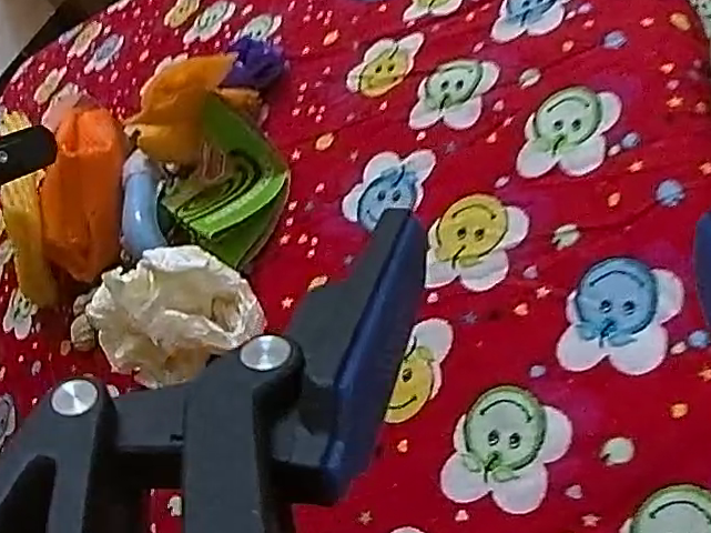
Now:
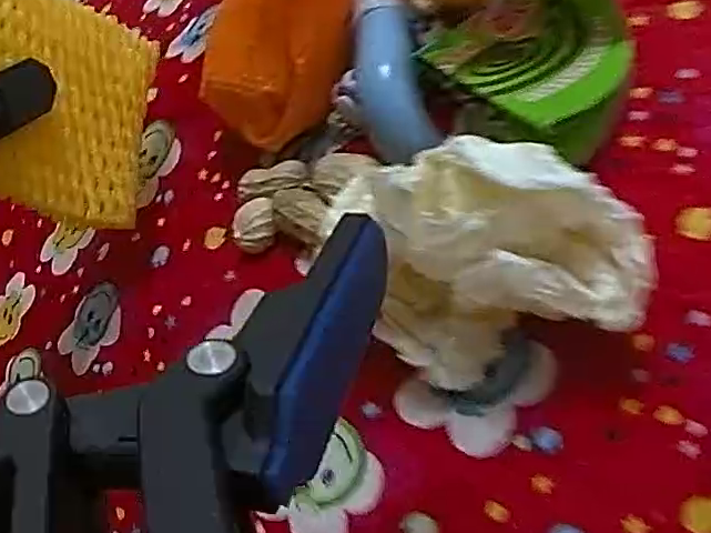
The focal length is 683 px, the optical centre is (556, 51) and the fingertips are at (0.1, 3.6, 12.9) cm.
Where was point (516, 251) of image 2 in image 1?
[178, 309]
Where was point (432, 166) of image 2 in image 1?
[142, 267]
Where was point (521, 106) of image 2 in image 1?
[203, 226]
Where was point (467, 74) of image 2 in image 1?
[182, 211]
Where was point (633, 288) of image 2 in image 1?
[250, 326]
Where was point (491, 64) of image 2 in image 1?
[199, 202]
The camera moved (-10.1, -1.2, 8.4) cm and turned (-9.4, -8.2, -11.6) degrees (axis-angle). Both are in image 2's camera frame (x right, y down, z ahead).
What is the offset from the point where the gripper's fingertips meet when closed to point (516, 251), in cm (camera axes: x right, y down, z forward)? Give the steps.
Same point in image 1: (178, 309)
Lens distortion: too large to triangulate
Depth by eye ~ 13.8 cm
Right of the camera ~ -0.8 cm
Down from the camera ~ 4.2 cm
From the fingertips = (right, down, depth) - fingertips = (-0.8, 4.2, 13.8) - (0.1, 3.6, 12.9) = (-0.9, 0.6, 0.9) cm
Is that point where the fingertips would close? maybe
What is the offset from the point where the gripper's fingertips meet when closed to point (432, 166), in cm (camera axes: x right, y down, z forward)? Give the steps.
Same point in image 1: (142, 267)
Lens distortion: too large to triangulate
Depth by eye ~ 14.4 cm
Right of the camera = (x - centre x) * depth / focal length = (432 - 556) * 14.4 / 683 = -2.6 cm
Down from the camera = (y - centre y) * depth / focal length = (166 - 51) * 14.4 / 683 = 2.4 cm
From the fingertips = (right, down, depth) - fingertips = (-2.6, 2.4, 14.4) - (0.1, 3.6, 12.9) = (-2.7, -1.2, 1.5) cm
Is that point where the fingertips would close? no
